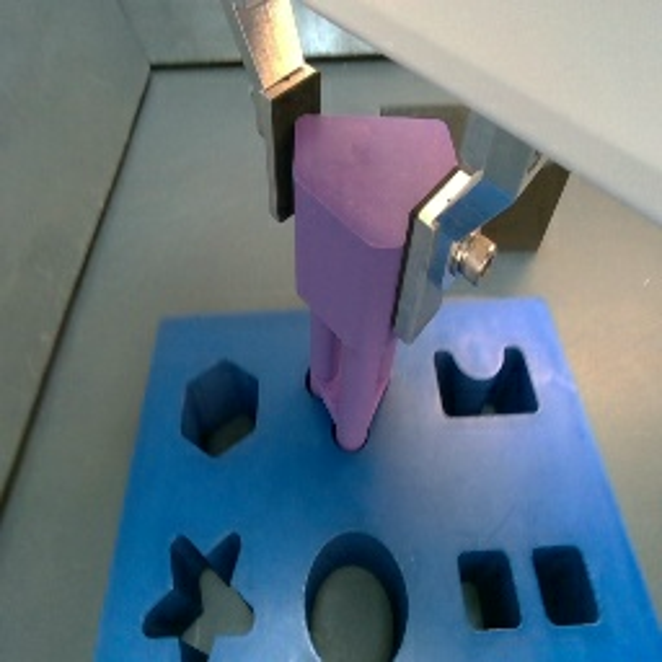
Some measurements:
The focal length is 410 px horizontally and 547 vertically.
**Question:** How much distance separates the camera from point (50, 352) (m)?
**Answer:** approximately 0.280m

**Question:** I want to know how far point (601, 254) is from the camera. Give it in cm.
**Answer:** approximately 32.0cm

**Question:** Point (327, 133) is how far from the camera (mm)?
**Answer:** approximately 140mm

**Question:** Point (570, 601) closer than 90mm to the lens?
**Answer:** nope

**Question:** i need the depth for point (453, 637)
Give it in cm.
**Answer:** approximately 16.1cm

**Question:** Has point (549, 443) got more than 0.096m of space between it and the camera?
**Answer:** yep

